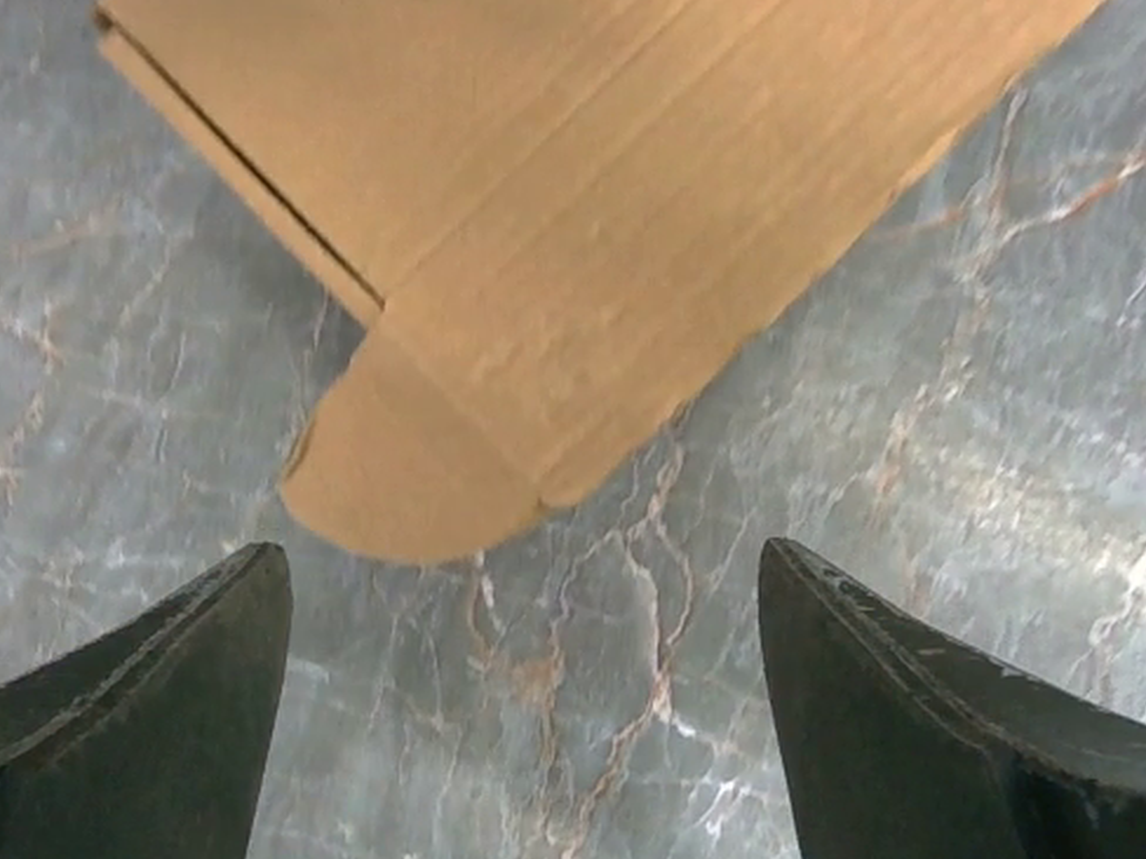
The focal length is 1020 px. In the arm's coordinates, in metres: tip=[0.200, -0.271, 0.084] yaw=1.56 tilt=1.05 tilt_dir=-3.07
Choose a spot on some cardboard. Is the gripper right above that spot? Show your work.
Cardboard: pixel (569, 132)
Spot straight below the gripper: (572, 579)
Offset right in the picture ≈ 0.007 m
Offset up in the picture ≈ 0.076 m
Picture right, in the arm's axes = (cos(yaw), sin(yaw)) = (cos(1.56), sin(1.56)) = (0.011, 1.000)
Picture up, in the arm's axes = (-sin(yaw), cos(yaw)) = (-1.000, 0.011)
Move = offset right * picture right + offset up * picture up = 0.007 * (0.011, 1.000) + 0.076 * (-1.000, 0.011) = (-0.076, 0.008) m
Target = tip + move = (0.200, -0.271) + (-0.076, 0.008) = (0.124, -0.263) m
Length of the move = sqrt((-0.076)^2 + 0.008^2) = 0.076 m
Lined up (within 0.02 m)? 0.076 >= 0.02, so no
